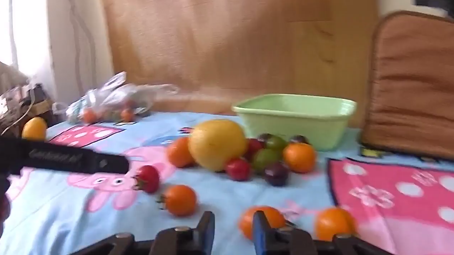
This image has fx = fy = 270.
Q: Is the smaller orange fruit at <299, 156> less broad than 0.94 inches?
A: No.
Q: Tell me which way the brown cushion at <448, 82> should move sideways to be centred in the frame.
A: left
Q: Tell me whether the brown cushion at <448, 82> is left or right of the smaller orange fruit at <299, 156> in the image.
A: right
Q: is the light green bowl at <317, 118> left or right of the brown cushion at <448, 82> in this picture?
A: left
